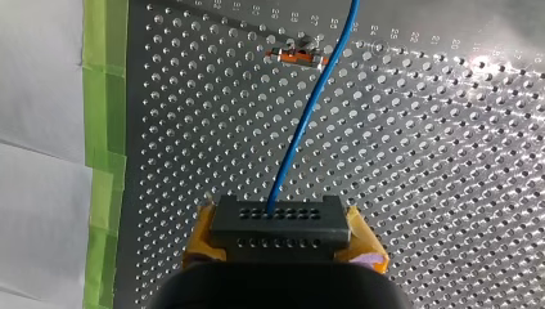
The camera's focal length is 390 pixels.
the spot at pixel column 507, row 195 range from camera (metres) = 0.43
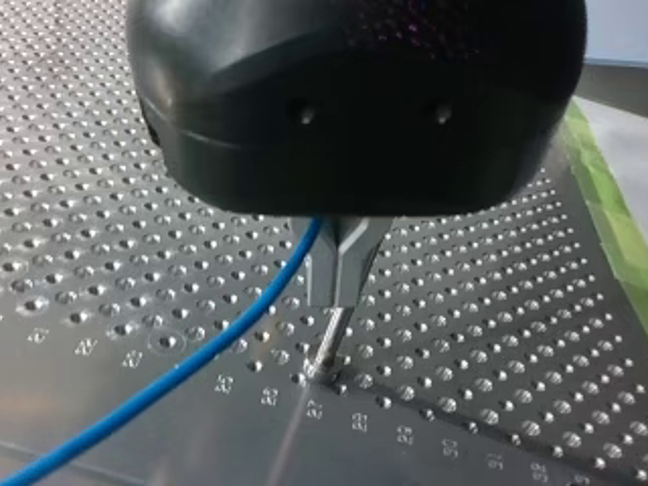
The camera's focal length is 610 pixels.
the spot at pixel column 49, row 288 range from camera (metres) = 0.27
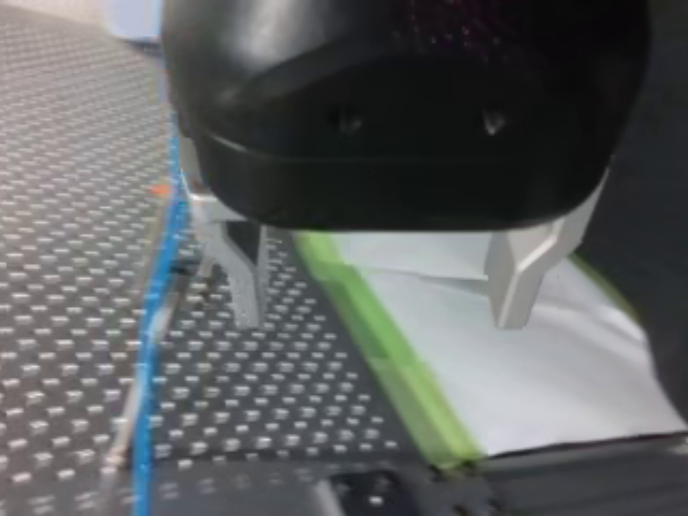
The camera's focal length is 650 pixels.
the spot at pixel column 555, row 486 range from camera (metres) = 0.47
